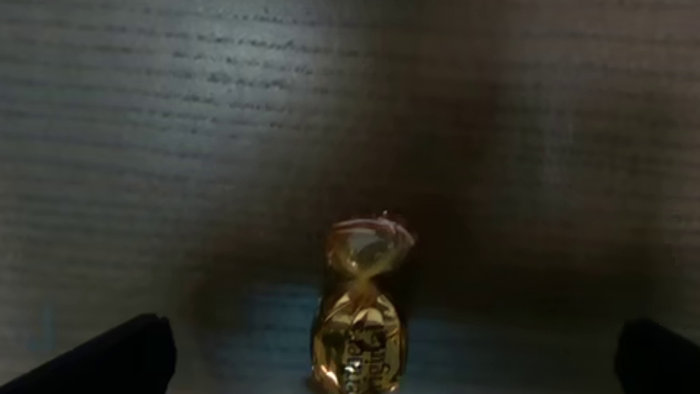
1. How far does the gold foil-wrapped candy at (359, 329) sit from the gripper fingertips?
1 centimetre
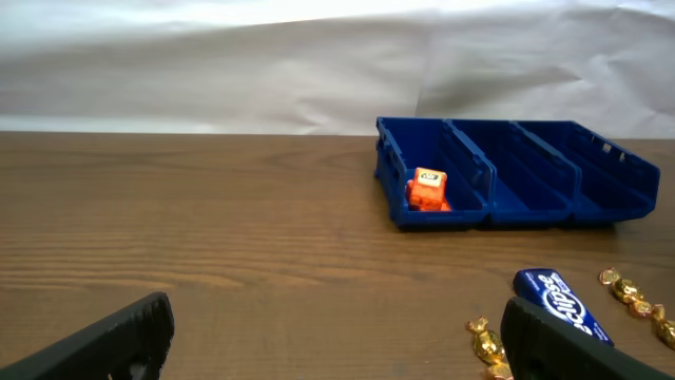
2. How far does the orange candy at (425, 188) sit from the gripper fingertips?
32 centimetres
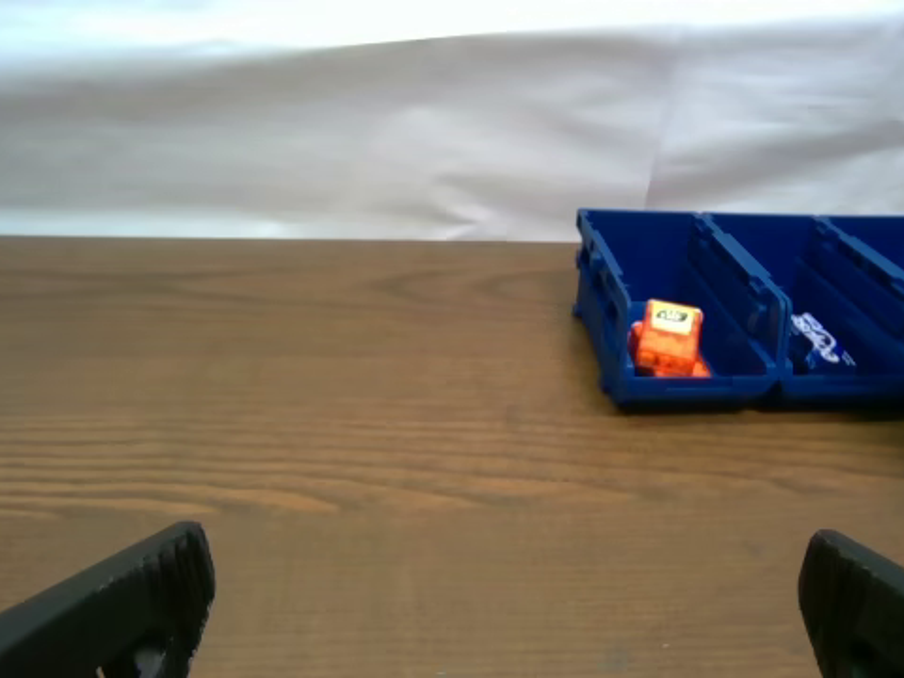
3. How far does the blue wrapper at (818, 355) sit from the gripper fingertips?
37 centimetres
